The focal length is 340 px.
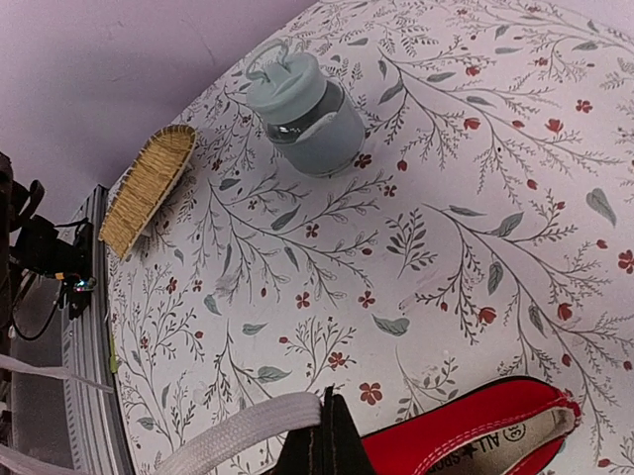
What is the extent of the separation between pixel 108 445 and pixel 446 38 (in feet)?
2.080

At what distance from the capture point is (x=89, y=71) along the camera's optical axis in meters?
0.478

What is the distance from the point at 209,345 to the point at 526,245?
0.916 ft

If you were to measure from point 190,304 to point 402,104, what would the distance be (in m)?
0.296

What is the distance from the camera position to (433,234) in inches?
9.45

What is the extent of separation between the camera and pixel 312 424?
74 millimetres

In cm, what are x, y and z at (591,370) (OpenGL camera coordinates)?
(16.7, -8.3, -14.7)

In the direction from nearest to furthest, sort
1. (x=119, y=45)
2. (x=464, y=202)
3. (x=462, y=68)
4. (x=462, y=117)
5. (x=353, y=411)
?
(x=353, y=411) < (x=464, y=202) < (x=462, y=117) < (x=462, y=68) < (x=119, y=45)

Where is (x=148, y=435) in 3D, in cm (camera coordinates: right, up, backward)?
(-18.0, -21.2, -28.2)

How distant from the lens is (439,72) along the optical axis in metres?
0.307

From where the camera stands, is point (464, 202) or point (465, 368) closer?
point (465, 368)

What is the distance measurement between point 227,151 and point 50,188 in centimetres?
50.7

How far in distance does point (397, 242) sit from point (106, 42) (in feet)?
1.987

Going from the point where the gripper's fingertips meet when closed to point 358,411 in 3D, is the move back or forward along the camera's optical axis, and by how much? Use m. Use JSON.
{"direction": "forward", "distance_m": 0.116}

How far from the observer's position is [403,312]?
0.226 m

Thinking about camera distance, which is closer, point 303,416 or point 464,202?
point 303,416

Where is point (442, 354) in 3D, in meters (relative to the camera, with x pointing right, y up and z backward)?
(0.081, -0.078, -0.200)

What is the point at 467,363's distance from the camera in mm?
190

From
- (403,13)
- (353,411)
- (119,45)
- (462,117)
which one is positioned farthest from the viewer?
(119,45)

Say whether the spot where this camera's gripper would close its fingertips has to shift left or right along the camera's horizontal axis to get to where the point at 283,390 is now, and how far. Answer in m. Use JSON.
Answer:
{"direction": "left", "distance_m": 0.028}

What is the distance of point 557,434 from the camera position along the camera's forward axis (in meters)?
0.099

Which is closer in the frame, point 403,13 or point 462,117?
point 462,117

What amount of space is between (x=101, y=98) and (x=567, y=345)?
0.758 meters

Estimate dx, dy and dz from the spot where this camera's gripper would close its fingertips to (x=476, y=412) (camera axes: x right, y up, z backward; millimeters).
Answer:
(75, -33, -42)

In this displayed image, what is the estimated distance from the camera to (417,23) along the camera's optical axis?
361 millimetres

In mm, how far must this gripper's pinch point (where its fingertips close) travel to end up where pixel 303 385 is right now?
156

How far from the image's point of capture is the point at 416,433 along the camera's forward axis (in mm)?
147
